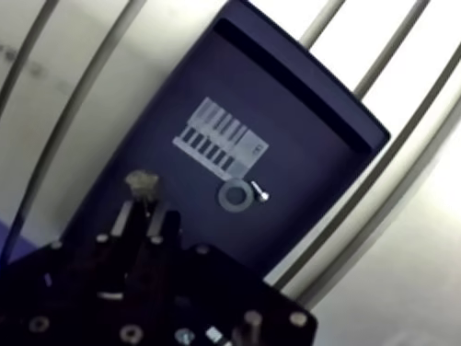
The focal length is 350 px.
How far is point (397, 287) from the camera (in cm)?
26.6
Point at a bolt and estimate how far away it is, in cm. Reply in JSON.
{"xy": [262, 195], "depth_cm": 22.7}
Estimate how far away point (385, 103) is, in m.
0.219
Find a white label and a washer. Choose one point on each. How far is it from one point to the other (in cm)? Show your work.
White label: pixel (217, 141), depth ≈ 21.9 cm
Washer: pixel (235, 183), depth ≈ 22.7 cm
Offset in the image plane ≈ 2.9 cm
Depth offset = 22.7 − 21.9 = 0.8 cm
Total distance = √(offset in the image plane² + depth offset²) = √(2.9² + 0.8²) = 3.0 cm
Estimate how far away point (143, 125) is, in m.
0.214
